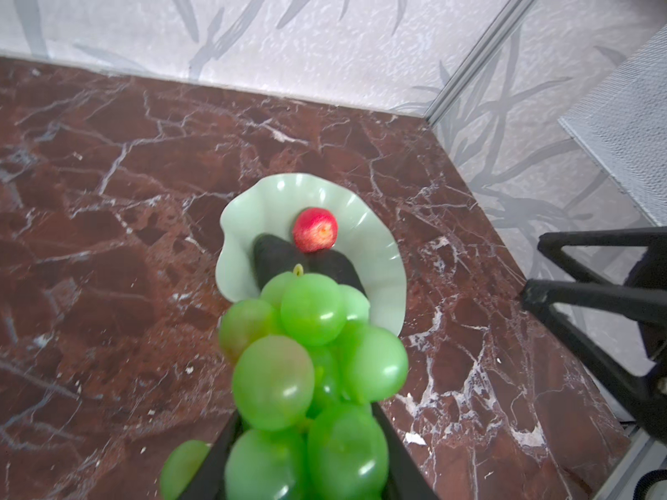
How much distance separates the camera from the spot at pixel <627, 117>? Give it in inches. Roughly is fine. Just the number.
18
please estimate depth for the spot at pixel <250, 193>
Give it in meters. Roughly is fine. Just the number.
0.31
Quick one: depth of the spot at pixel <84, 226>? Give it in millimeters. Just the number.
275
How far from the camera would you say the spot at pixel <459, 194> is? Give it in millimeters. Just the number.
640
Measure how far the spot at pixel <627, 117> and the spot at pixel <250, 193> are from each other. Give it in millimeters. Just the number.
548
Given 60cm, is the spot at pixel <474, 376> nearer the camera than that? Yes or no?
yes
